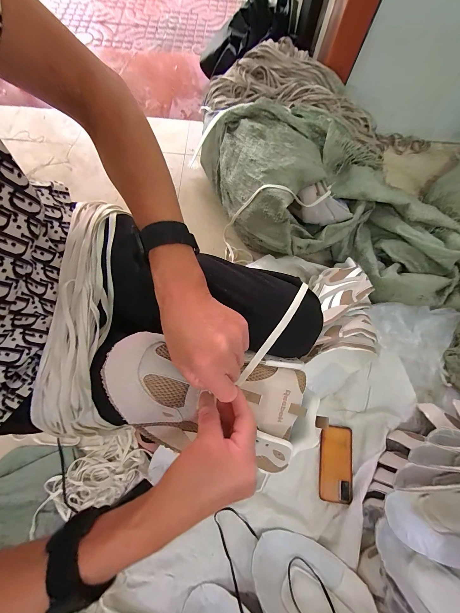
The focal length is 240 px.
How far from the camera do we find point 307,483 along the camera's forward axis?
1.937 ft

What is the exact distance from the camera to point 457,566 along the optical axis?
1.433ft

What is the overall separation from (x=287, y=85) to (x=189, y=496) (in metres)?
0.89

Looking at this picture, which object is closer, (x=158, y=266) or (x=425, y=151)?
(x=158, y=266)

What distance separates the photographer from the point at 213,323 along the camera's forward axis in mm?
212

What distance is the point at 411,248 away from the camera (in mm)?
612

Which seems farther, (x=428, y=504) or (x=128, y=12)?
(x=128, y=12)

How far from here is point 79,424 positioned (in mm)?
292

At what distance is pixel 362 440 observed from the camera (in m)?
0.60

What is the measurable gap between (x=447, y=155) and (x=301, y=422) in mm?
1085

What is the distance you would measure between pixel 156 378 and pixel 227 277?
14.2 centimetres

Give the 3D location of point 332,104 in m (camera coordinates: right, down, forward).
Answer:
(0.258, -0.510, 0.617)

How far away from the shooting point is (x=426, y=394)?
64.7cm

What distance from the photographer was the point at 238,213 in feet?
2.02

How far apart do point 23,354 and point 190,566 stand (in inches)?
23.67

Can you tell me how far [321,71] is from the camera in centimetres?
65.6

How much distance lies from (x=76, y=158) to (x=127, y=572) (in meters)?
1.17

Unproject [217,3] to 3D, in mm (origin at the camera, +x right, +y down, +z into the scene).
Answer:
(-55, -1380, 1112)

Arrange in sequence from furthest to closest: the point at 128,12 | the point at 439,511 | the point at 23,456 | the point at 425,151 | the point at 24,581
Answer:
the point at 128,12, the point at 425,151, the point at 23,456, the point at 439,511, the point at 24,581

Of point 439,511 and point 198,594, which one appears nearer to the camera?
point 439,511

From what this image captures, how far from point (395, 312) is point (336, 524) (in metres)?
0.51

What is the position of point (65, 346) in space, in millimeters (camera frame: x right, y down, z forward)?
(-194, 47, 288)

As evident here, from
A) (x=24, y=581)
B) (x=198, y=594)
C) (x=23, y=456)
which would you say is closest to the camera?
(x=24, y=581)
